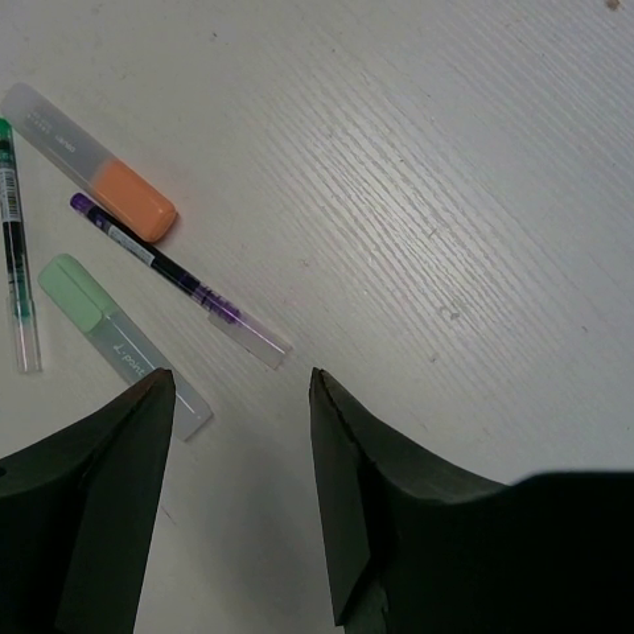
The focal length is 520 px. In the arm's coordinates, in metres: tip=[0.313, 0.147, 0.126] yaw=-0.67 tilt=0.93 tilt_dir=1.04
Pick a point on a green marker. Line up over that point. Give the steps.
Green marker: at (20, 300)
Going straight down, the gripper lands at: (291, 365)
Gap right in the image ≈ -0.150 m
Gap up in the image ≈ 0.033 m
Image right, in the arm's axes = (cos(yaw), sin(yaw)) = (cos(-0.67), sin(-0.67)) = (0.784, -0.621)
Image up, in the arm's axes = (-sin(yaw), cos(yaw)) = (0.621, 0.784)
Move = gap right × image right + gap up × image up = -0.150 × (0.784, -0.621) + 0.033 × (0.621, 0.784) = (-0.097, 0.119) m
New position = tip + move = (0.313, 0.147) + (-0.097, 0.119) = (0.216, 0.266) m
Length of the move = √((-0.097)² + 0.119²) = 0.154 m
Already lined up (within 0.02 m)? 0.154 ≥ 0.02, so no
